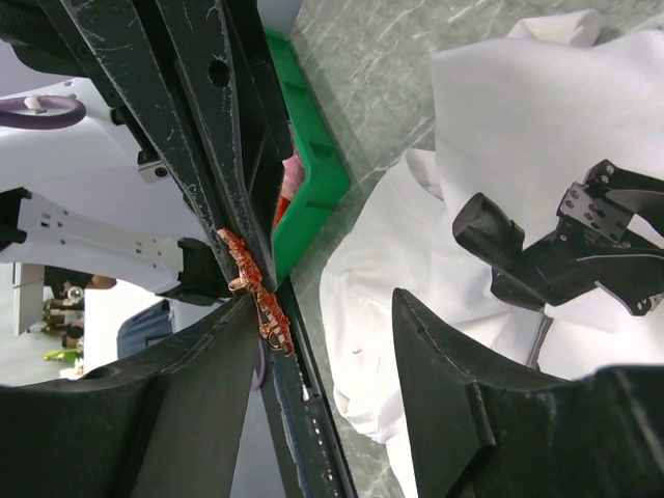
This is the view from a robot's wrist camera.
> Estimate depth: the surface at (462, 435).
6.2 centimetres
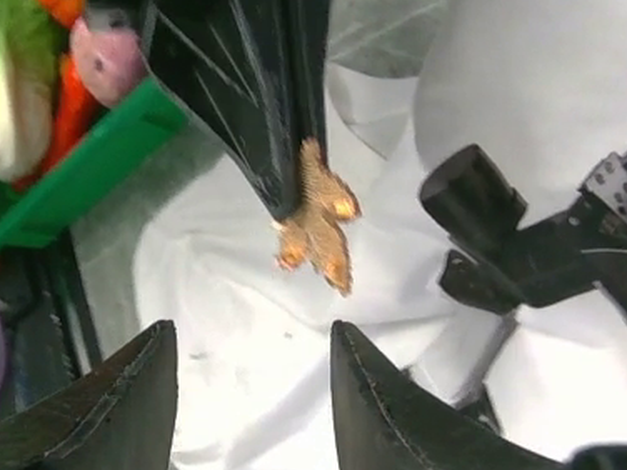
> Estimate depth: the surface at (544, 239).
26.8 centimetres
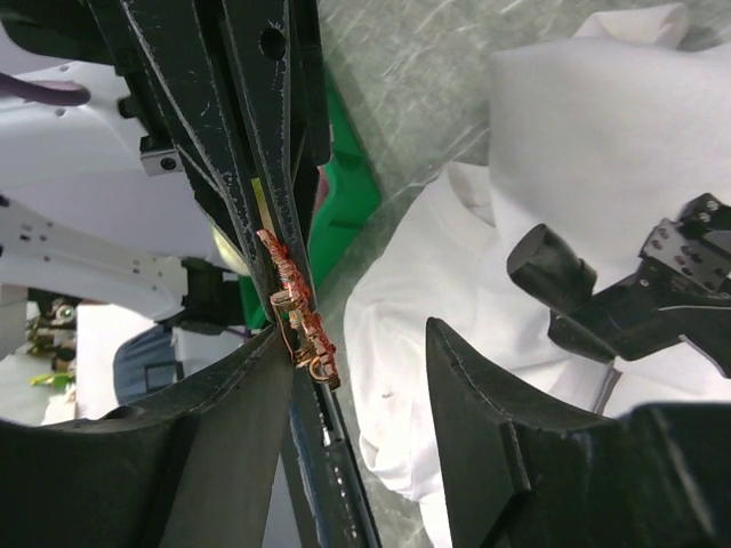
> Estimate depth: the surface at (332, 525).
46.9 centimetres
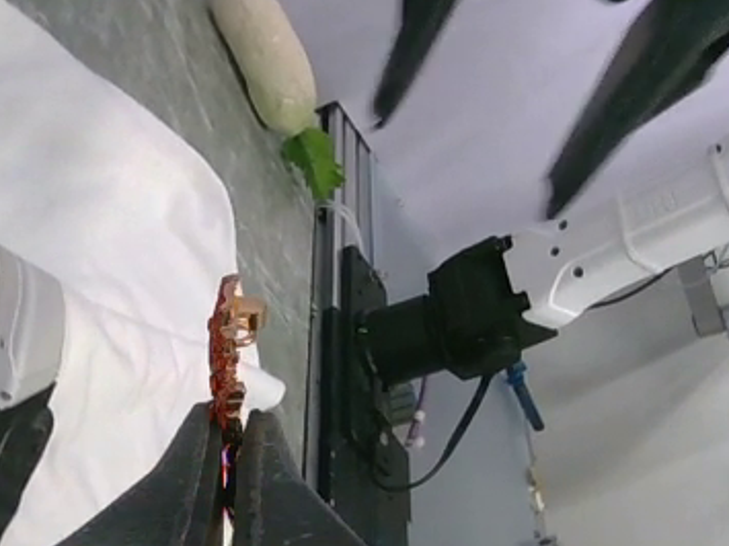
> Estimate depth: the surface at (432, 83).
83.3 centimetres
